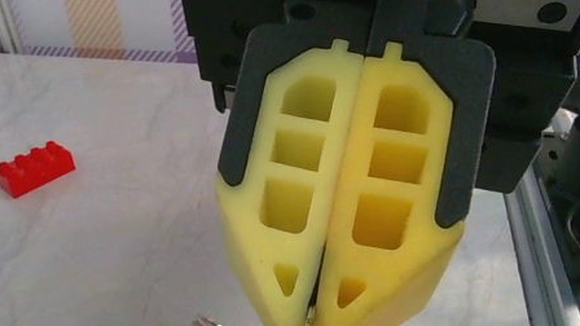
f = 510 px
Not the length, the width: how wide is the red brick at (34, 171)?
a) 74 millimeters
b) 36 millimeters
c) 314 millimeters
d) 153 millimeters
b
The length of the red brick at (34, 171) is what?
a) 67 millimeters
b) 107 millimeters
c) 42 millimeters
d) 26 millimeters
a
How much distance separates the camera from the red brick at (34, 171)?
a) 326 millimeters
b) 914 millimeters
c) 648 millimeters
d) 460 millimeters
d
